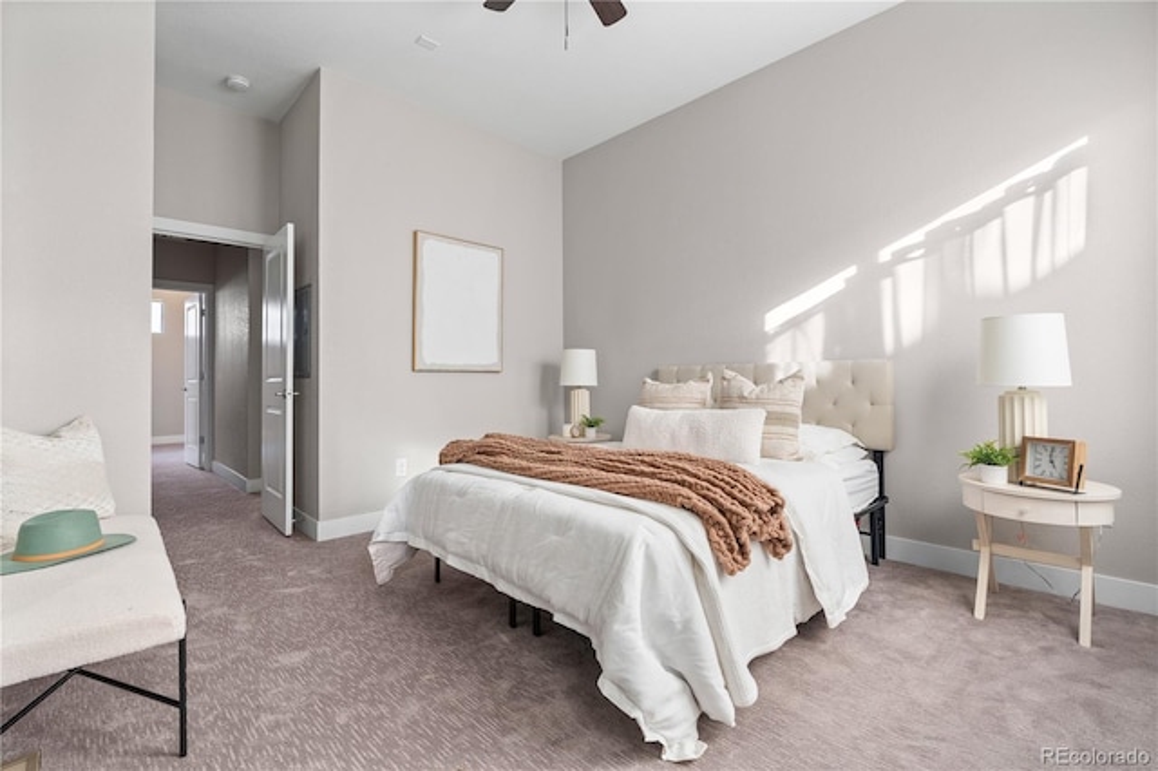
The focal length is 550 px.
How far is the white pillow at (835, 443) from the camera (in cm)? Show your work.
Endpoints: (799, 443), (861, 443)
Real size ~ 33.9 cm
Size in the image = 861 - 799 = 62 px
Depth = focal length * real size / size in the image = 550 * 33.9 / 62 = 300.7 cm
